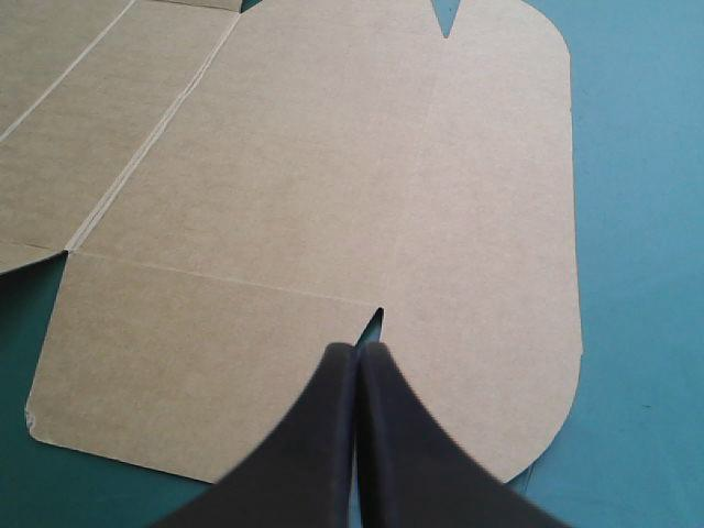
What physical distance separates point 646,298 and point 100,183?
0.33m

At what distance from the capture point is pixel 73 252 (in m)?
0.31

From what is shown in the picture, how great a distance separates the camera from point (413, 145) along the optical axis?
370 mm

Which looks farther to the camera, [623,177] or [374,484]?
[623,177]

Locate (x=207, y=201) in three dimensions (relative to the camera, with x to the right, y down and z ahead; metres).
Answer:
(-0.088, -0.022, 0.333)

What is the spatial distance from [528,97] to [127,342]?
1.039 feet

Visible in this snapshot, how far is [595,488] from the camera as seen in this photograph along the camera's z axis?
0.23 m

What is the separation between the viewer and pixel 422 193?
0.34 m

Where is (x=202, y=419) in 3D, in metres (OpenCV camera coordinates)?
(-0.067, 0.082, 0.248)

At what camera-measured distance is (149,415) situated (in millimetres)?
249

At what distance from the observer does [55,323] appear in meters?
0.28

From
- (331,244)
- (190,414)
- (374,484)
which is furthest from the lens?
(331,244)

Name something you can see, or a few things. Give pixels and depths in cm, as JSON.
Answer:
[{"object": "notch", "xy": [376, 319], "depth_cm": 28.3}]

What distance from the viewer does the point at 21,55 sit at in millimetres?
426

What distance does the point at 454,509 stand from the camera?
0.206 feet

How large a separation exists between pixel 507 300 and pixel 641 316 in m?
0.07

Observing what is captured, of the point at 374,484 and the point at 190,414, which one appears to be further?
the point at 190,414

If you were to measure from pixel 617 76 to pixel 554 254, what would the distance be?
0.19 m
